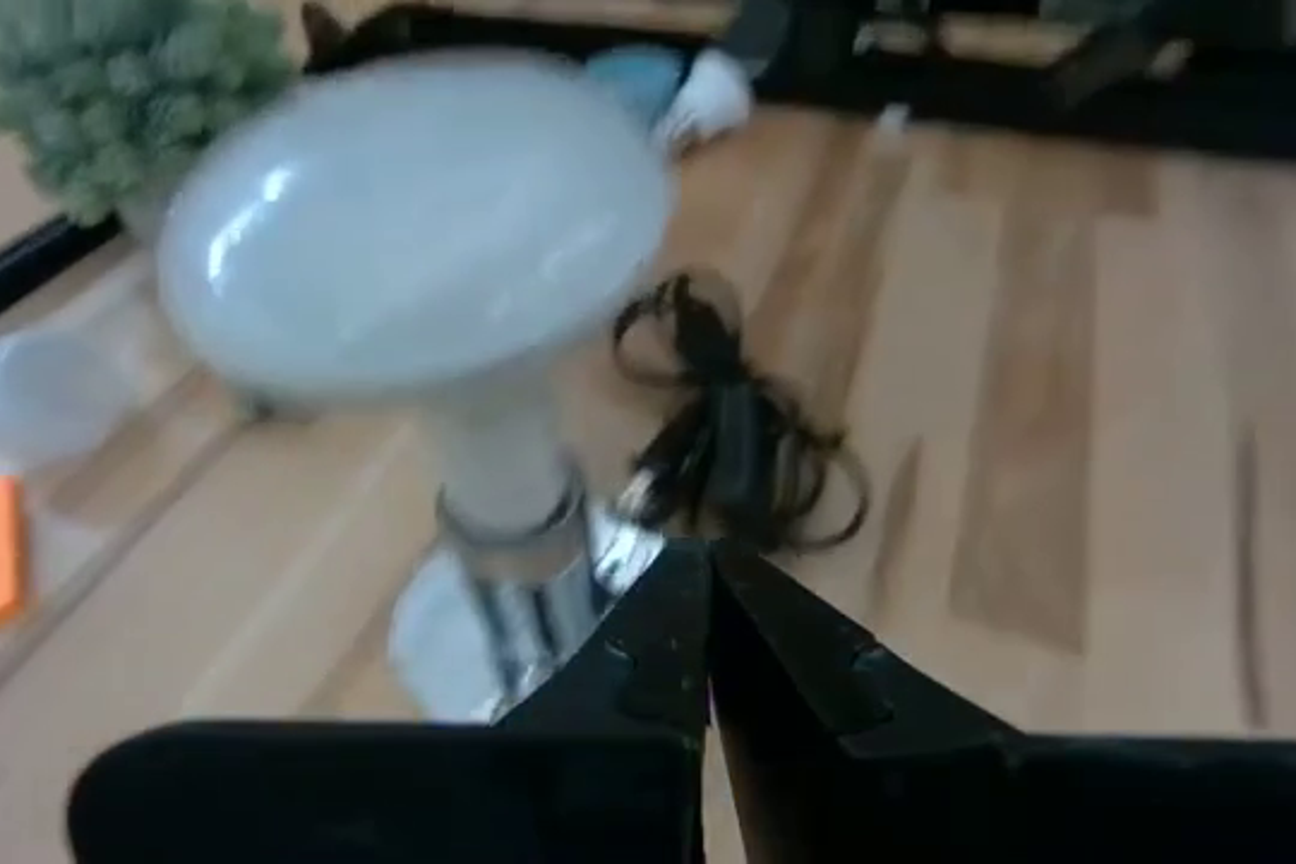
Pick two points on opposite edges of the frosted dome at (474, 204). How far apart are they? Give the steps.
Physical size ~ 9.6 cm
Edges: (165, 295), (656, 152)
Apparent size = sqrt((656 - 165)**2 + (295 - 152)**2) = 511 px
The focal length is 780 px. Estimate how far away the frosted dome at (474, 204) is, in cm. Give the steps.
Distance from the camera = focal length * physical size / apparent size = 780 * 9.6 / 511 = 14.7 cm
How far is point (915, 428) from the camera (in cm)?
31.8
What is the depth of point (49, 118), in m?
0.352
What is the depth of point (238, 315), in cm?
13.4
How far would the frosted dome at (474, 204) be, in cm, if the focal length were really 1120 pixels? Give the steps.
Distance from the camera = focal length * physical size / apparent size = 1120 * 9.6 / 511 = 21.0 cm
